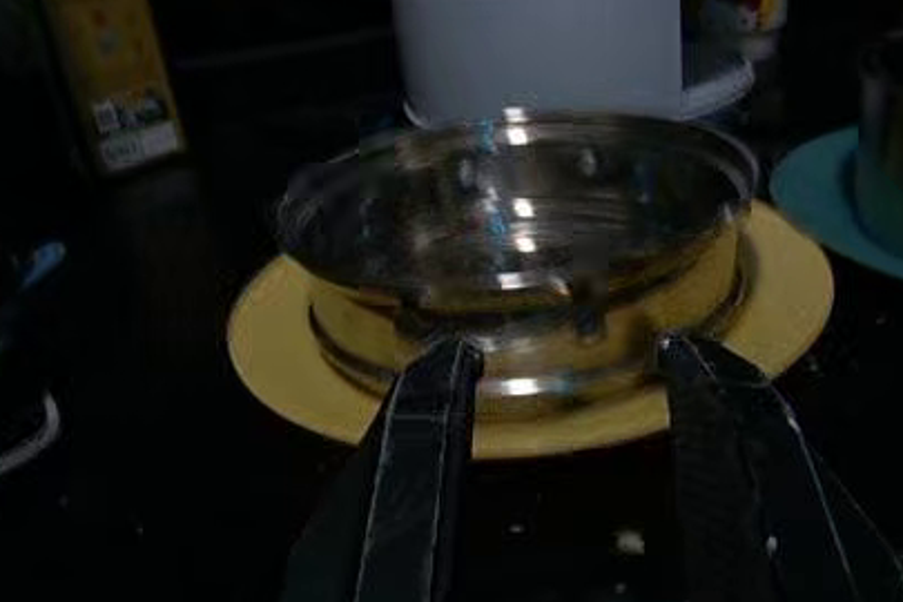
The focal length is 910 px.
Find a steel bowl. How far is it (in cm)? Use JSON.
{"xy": [549, 237], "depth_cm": 36.6}
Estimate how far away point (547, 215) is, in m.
0.38
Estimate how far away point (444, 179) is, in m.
0.38
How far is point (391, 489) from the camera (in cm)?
7.8
